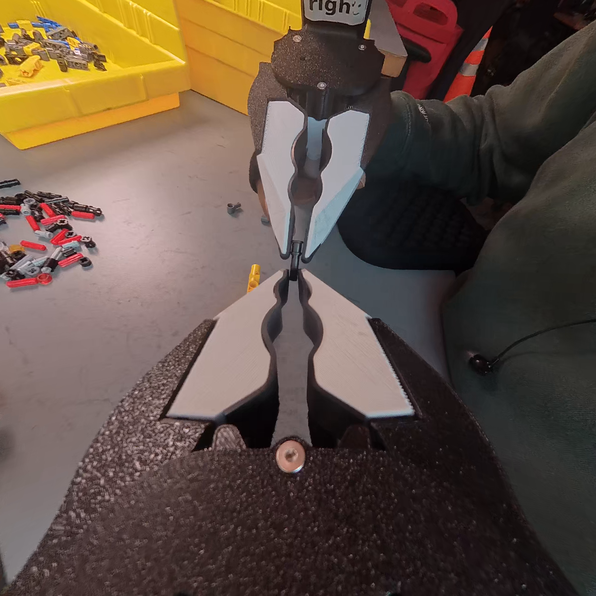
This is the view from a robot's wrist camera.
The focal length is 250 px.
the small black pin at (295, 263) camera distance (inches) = 5.7
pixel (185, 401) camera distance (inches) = 2.6
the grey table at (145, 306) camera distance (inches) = 7.5
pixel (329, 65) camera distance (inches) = 6.4
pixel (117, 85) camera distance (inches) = 10.0
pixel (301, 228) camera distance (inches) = 10.7
